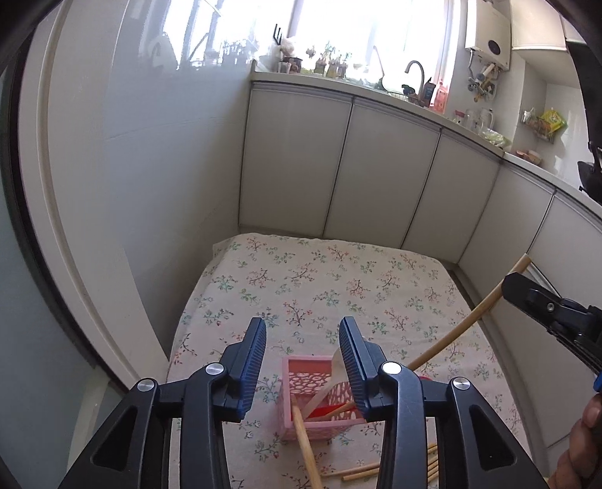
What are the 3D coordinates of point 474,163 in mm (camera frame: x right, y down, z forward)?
(809, -401, 861)

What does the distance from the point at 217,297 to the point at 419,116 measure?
97.5 centimetres

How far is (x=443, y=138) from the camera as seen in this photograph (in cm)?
83.0

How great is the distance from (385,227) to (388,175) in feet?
0.820

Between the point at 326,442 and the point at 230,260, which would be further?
the point at 230,260

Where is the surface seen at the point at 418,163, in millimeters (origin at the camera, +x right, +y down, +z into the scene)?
(504, -357, 902)

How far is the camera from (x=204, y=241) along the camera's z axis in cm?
70.1

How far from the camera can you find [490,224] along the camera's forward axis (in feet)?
2.998

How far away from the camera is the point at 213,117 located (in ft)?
1.832

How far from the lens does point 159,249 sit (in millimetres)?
431

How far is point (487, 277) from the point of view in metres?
0.894

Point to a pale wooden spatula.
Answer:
[338,370]

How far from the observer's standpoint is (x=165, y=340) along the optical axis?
471mm

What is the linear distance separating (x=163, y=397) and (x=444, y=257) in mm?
1367

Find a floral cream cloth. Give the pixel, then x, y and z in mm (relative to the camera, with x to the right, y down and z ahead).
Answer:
(322, 277), at (45, 69, 497)

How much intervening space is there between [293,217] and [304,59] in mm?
1032

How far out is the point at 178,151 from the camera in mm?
432

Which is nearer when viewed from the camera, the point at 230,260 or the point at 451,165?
the point at 230,260

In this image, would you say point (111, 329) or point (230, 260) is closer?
point (111, 329)

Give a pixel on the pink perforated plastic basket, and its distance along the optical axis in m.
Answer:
(302, 382), 0.246 m
